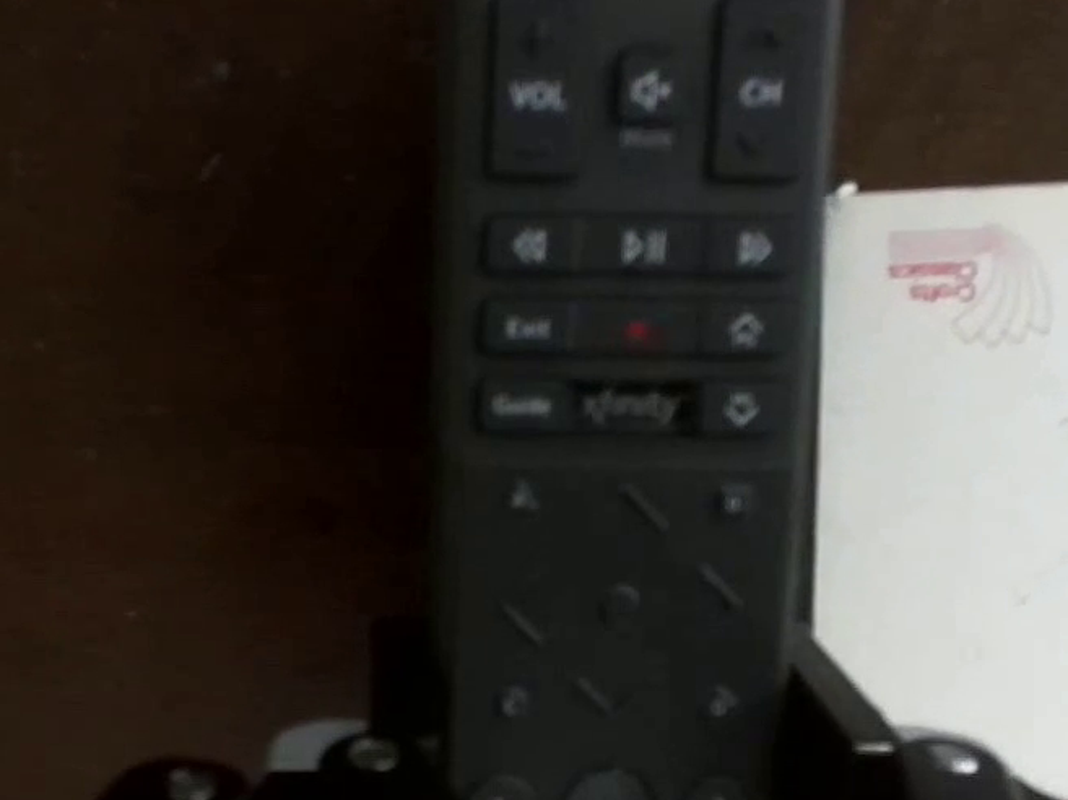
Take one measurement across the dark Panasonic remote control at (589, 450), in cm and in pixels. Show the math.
Real size ≈ 4.4 cm
Endpoints: (441, 443), (813, 461)
Apparent size = sqrt((813 - 441)^2 + (461 - 443)^2) = 372 px
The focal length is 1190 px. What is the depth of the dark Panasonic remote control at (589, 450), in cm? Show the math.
Distance from the camera = focal length * real size / apparent size = 1190 * 4.4 / 372 = 14.1 cm
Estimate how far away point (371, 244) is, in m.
0.193
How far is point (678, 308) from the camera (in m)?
0.137
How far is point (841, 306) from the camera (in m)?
0.193
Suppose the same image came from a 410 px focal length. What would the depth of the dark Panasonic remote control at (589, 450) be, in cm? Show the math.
Distance from the camera = focal length * real size / apparent size = 410 * 4.4 / 372 = 4.8 cm
